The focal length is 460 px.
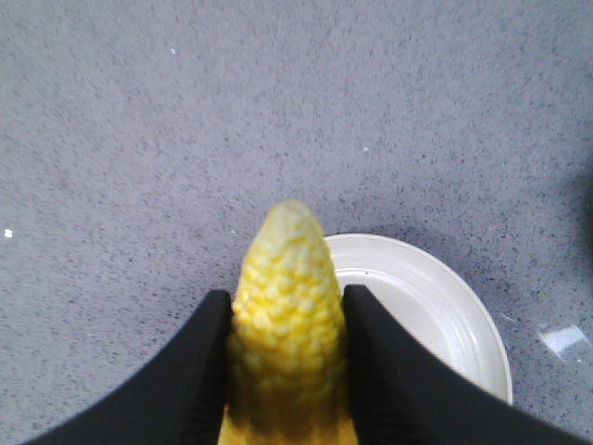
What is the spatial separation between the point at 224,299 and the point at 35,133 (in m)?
0.416

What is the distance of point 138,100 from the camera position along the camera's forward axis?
1.452 feet

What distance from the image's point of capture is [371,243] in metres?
0.347

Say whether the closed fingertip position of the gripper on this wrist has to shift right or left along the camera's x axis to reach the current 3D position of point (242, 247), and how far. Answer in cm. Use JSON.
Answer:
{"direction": "left", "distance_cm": 3.7}

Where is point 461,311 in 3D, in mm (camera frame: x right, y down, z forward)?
(127, 77, 333)

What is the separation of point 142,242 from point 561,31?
42.2 centimetres

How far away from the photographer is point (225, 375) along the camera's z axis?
0.253 feet

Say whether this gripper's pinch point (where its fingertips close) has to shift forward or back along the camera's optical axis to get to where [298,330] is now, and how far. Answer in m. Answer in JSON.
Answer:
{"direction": "back", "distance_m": 0.028}

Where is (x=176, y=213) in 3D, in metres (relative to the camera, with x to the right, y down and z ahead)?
(-0.096, 0.008, 0.401)

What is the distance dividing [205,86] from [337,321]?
380 millimetres

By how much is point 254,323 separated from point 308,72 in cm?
37.1

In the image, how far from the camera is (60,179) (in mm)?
423

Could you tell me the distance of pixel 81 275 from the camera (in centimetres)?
39.2

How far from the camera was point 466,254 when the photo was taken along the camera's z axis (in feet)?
1.195

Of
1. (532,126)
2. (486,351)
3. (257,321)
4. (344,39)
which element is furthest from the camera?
(344,39)

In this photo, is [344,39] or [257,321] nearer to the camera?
[257,321]

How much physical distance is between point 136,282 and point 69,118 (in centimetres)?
18.0

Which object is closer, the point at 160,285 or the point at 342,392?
the point at 342,392

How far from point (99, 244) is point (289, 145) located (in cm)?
18.7

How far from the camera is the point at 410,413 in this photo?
2.58 inches

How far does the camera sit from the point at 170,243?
0.393 meters

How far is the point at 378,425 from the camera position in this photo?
6.7cm

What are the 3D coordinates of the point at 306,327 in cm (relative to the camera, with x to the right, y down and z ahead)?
(0.4, 2.5, 9.4)

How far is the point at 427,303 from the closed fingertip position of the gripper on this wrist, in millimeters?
251

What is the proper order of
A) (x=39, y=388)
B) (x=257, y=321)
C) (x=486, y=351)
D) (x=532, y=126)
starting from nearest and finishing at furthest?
1. (x=257, y=321)
2. (x=486, y=351)
3. (x=39, y=388)
4. (x=532, y=126)

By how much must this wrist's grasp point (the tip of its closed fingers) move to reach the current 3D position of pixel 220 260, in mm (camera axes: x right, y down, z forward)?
(-55, 17, 263)

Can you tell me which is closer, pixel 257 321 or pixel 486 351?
pixel 257 321
